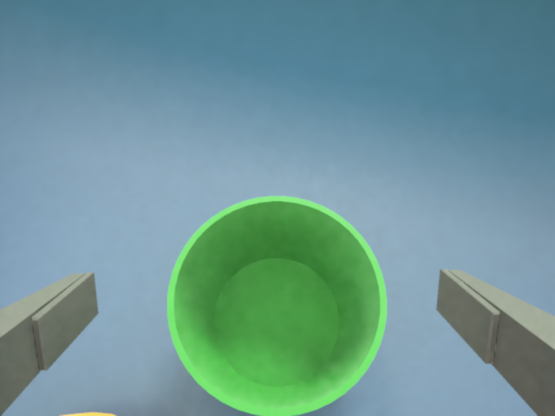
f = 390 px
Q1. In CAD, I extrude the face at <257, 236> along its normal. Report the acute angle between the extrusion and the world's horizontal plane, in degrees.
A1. 9

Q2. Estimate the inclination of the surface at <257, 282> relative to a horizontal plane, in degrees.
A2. 0

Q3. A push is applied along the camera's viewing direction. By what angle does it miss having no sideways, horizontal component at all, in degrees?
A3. 26

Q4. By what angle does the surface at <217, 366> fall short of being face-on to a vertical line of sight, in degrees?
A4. 78

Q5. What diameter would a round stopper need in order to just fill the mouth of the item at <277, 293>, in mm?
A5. 80

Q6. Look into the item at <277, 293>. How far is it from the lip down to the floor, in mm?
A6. 56

